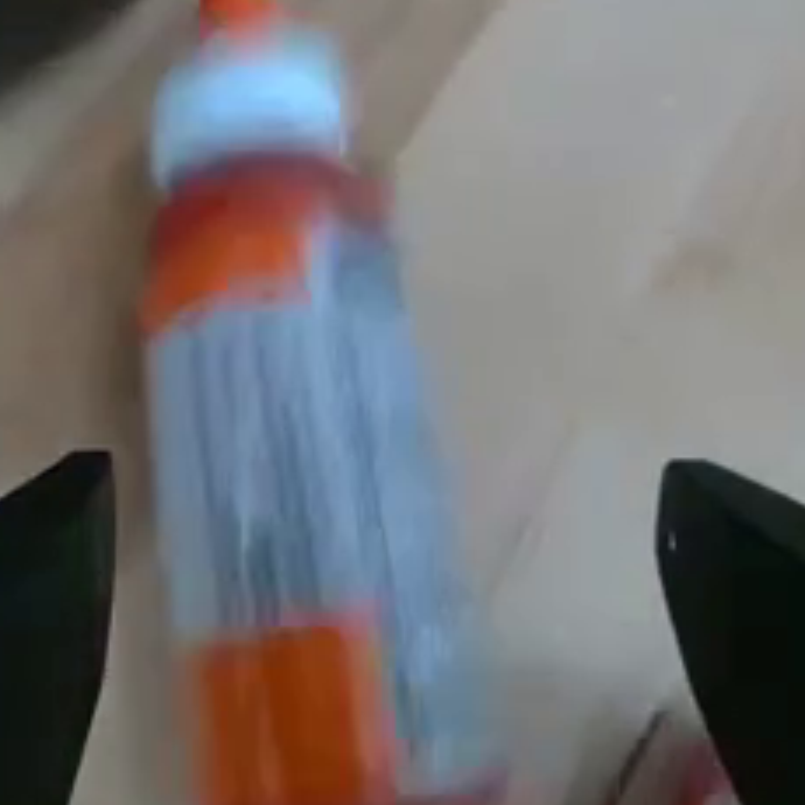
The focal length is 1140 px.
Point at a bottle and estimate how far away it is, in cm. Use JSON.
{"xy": [320, 596], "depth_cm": 12.3}
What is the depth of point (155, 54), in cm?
18.9
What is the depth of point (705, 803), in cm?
13.4
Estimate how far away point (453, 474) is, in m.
0.163
